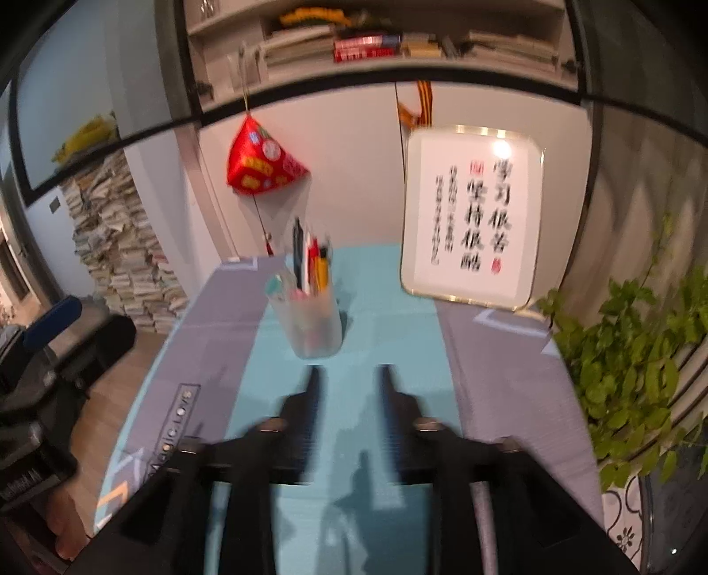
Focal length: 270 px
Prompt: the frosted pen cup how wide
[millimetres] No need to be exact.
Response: About 66 mm

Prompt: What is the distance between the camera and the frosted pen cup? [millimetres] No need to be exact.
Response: About 286 mm

